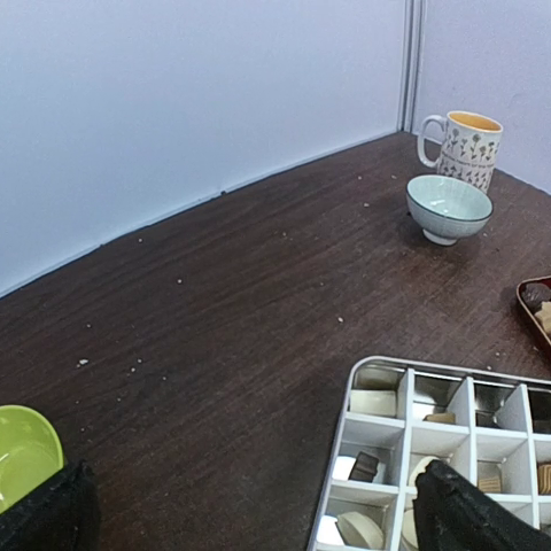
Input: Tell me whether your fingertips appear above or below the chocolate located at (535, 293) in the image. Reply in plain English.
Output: In the image, the fingertips are below the chocolate located at (535, 293).
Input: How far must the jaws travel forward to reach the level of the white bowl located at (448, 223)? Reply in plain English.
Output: Depth-wise, along the approach, the white bowl located at (448, 223) lies in front of the fingers by 324 millimetres.
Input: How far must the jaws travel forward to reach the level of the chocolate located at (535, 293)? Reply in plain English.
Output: Depth-wise, along the approach, the chocolate located at (535, 293) lies in front of the fingers by 245 millimetres.
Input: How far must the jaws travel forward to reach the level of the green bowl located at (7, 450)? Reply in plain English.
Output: Depth-wise, along the approach, the green bowl located at (7, 450) lies in front of the fingers by 109 millimetres.
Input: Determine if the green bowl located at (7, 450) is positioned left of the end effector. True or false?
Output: true
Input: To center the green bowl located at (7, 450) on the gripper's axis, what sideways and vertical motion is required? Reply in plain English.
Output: In the gripper frame, pointing the fingers straight at the green bowl located at (7, 450) calls for a shift of 202 millimetres to the left and 138 millimetres down.
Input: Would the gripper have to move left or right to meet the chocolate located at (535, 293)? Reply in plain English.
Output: To reach the chocolate located at (535, 293), the hand has to go right.
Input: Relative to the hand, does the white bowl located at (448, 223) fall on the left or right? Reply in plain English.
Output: Compared with the jaws, the white bowl located at (448, 223) is off to the right.
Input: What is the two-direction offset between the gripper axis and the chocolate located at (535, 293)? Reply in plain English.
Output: To line the gripper up with the chocolate located at (535, 293) in its own frame, it should move 298 millimetres to the right and 59 millimetres down.
